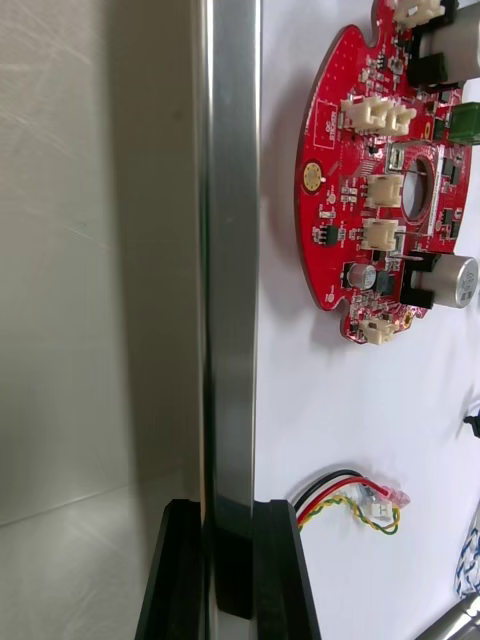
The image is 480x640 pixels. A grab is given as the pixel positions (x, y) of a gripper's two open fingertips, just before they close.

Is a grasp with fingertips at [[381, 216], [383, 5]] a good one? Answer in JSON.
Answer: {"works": false, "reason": "blocked"}

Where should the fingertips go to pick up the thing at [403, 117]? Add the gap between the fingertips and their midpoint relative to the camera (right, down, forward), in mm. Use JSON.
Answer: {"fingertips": [[298, 107], [425, 129]], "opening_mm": 57, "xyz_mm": [40, -58, 113]}

